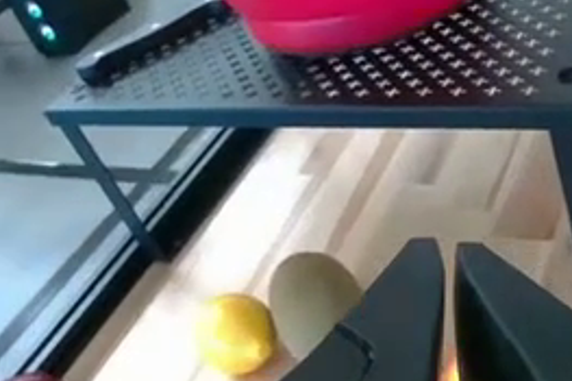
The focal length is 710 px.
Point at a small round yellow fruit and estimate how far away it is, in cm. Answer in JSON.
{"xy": [235, 338], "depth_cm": 41.8}
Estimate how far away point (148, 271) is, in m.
0.540
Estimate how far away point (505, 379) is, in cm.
7.5
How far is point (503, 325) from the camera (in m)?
0.076
